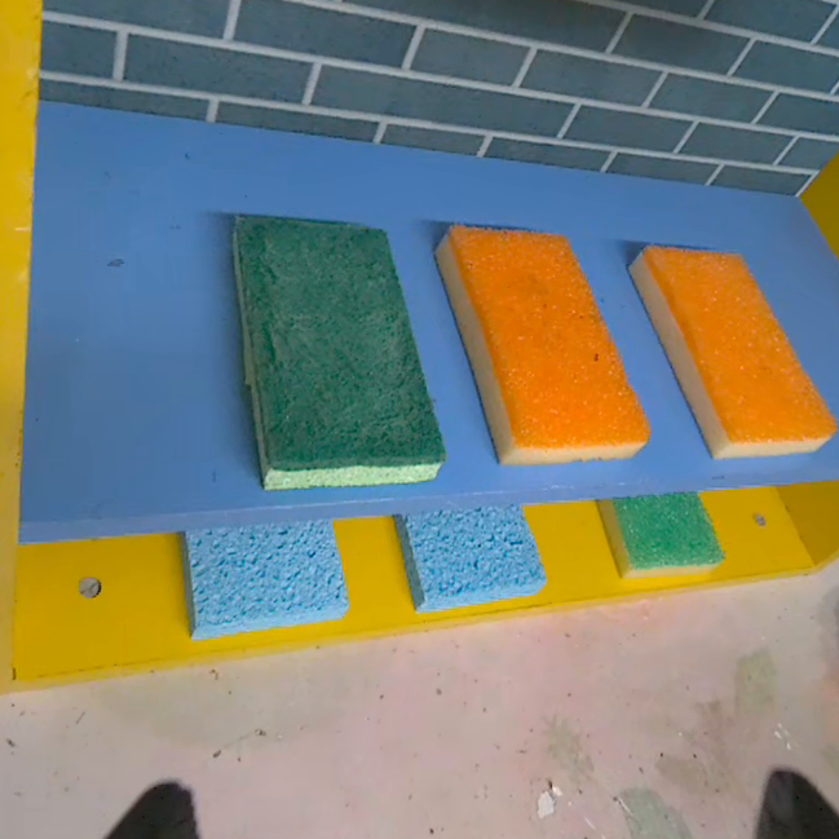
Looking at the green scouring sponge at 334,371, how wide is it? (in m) Somewhere near 0.071 meters.
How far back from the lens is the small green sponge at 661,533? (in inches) 21.2 inches, roughly.
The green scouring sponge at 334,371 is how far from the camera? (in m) 0.347 meters, roughly.
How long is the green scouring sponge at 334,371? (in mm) around 116 millimeters
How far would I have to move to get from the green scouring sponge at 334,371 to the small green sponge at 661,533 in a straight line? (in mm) Around 278 millimeters.
